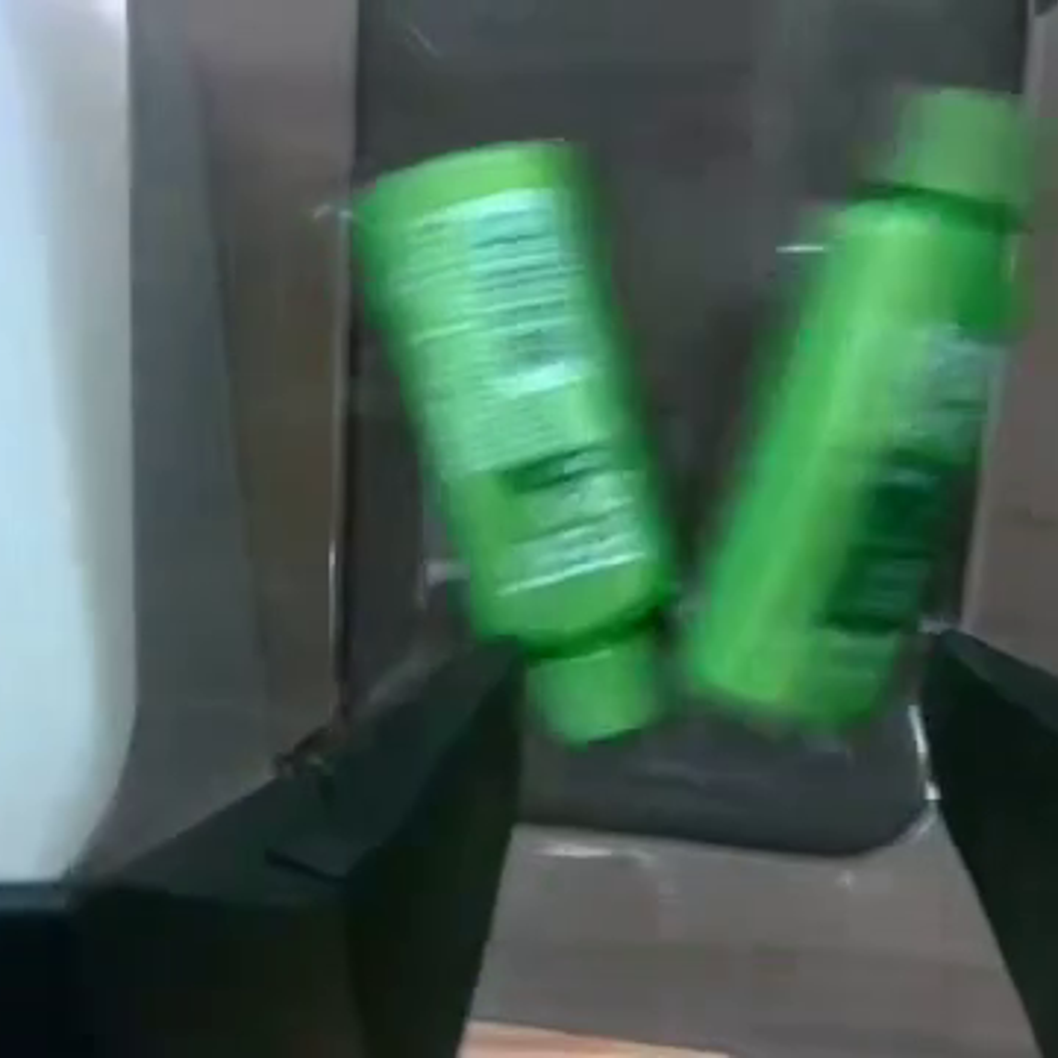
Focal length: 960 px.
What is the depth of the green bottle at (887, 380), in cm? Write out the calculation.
Real size ~ 10.4 cm
Endpoints: (767, 719), (989, 96)
Size in pixels = sqrt((989 - 767)**2 + (719 - 96)**2) = 661 px
Depth = focal length * real size / size in pixels = 960 * 10.4 / 661 = 15.1 cm
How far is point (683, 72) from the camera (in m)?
0.172
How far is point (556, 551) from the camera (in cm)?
15.9
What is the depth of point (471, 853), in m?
0.084
